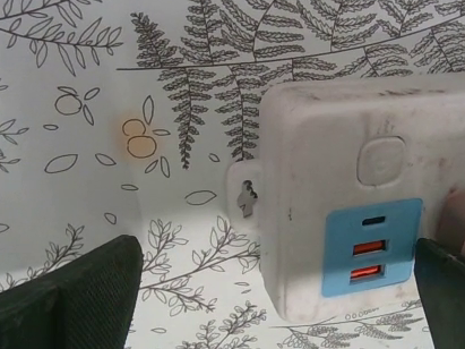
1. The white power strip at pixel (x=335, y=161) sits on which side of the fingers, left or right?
Going by the photo, right.
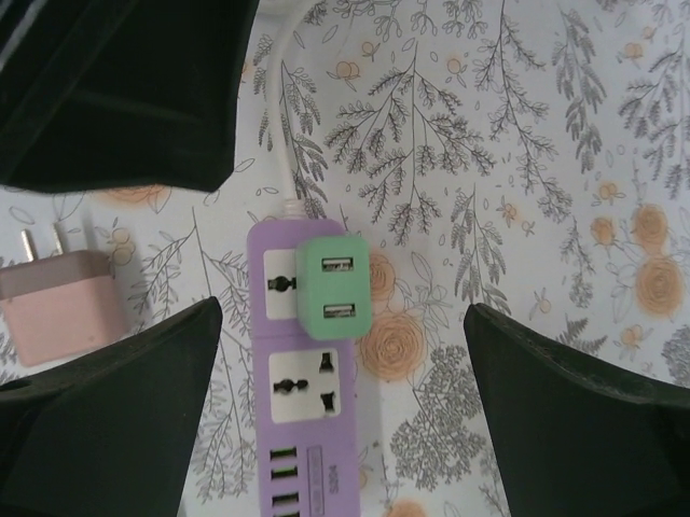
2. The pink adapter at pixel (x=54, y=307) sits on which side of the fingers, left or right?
Going by the photo, left.
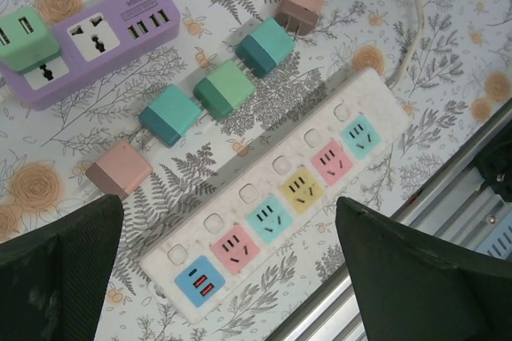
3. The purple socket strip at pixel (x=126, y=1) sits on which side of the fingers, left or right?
Going by the photo, left.
